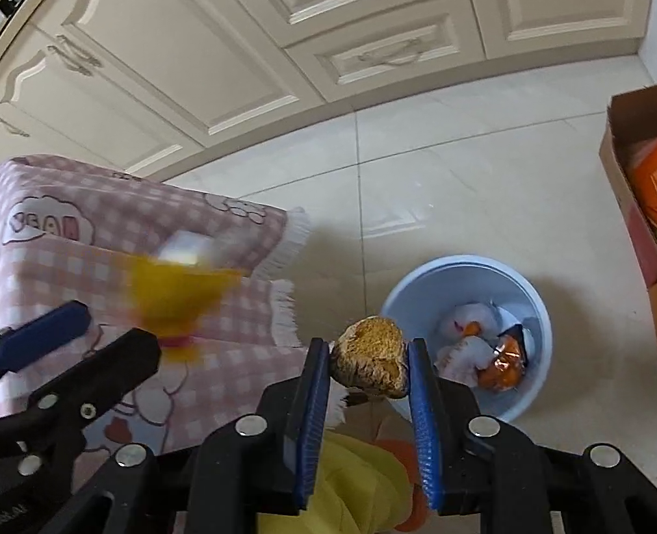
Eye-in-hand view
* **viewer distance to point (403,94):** 92.6 centimetres
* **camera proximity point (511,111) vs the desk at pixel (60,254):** The desk at pixel (60,254)
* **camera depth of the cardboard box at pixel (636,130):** 57.3 centimetres
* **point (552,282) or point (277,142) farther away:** Point (277,142)
